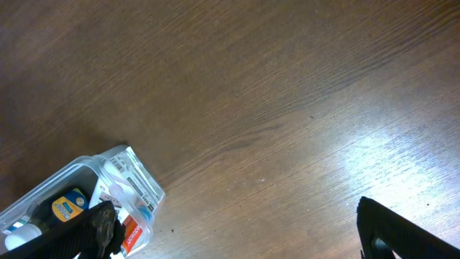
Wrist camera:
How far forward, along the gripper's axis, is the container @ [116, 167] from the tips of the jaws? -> 17.5 centimetres
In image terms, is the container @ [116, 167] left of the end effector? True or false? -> true
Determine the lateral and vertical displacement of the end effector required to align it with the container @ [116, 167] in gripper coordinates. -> 14.3 centimetres to the left; 9.7 centimetres down
